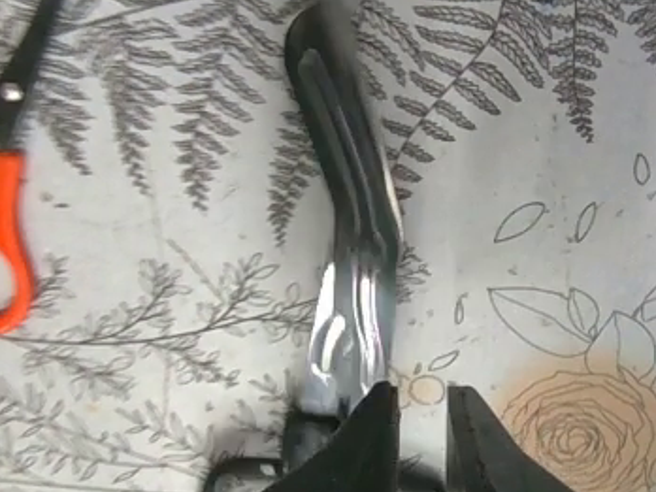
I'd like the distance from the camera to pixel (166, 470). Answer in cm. It's roughly 20.9 centimeters from the lens.
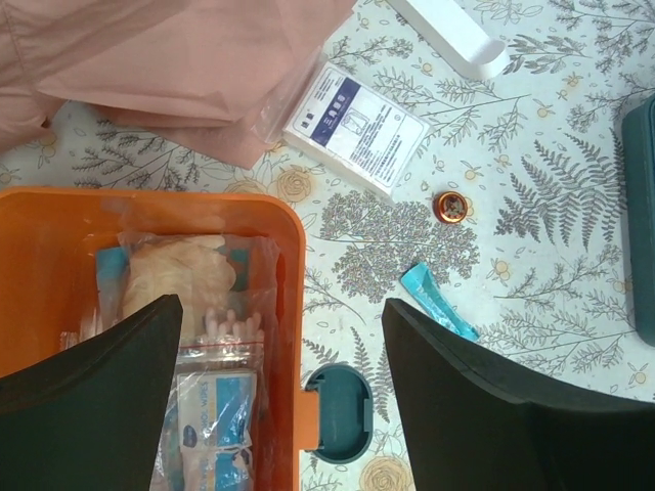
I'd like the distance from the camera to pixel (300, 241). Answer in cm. It's roughly 21.2 centimeters from the lens.
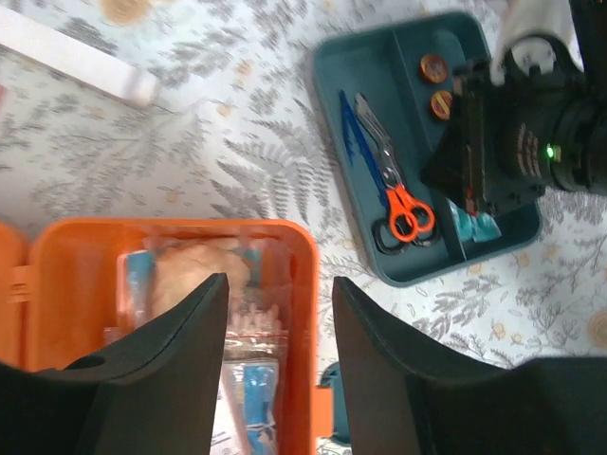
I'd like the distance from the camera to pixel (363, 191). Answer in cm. It's roughly 36.5 centimeters from the lens.
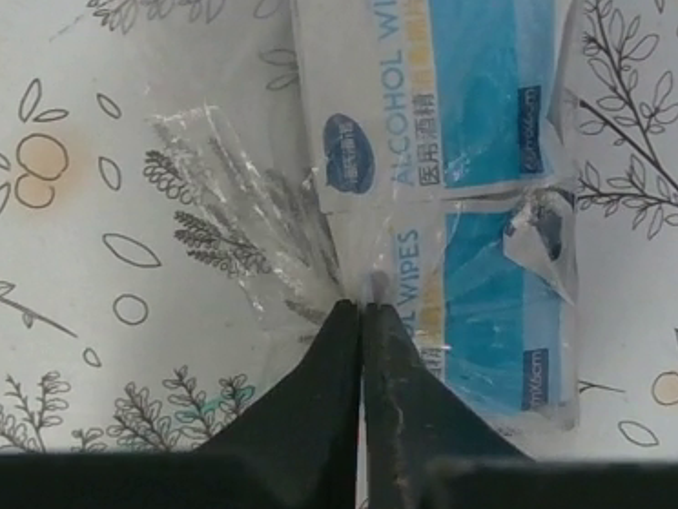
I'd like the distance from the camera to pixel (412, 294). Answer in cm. It's roughly 15.1 centimeters from the lens.
